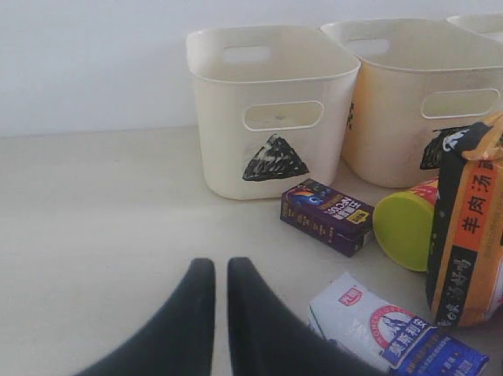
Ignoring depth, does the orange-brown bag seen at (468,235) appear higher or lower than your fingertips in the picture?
Higher.
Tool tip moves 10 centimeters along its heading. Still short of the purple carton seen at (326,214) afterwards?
Yes.
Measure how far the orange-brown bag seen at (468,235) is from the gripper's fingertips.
21.3 centimeters.
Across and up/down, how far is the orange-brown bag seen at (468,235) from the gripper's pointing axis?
15.1 centimeters to the right, 4.9 centimeters down.
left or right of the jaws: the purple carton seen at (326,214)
Right.
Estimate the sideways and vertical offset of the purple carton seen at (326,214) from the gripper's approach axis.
9.6 centimeters to the right, 9.1 centimeters down.
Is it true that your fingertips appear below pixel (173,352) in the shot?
No.
